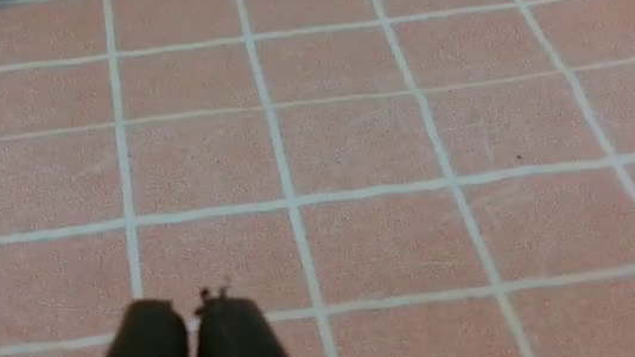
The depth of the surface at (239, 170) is 32.4 cm.
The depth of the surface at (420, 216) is 31.3 cm.
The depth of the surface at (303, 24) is 37.4 cm.
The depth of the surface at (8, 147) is 32.7 cm.
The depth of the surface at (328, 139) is 33.4 cm.
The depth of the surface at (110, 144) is 33.0 cm.
